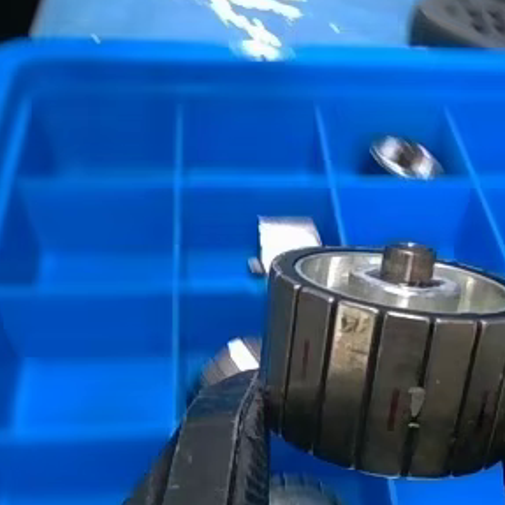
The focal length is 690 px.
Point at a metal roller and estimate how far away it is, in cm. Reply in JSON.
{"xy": [400, 361], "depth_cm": 8.2}
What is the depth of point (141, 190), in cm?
22.0
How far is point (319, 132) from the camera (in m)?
0.252
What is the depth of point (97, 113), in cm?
24.2
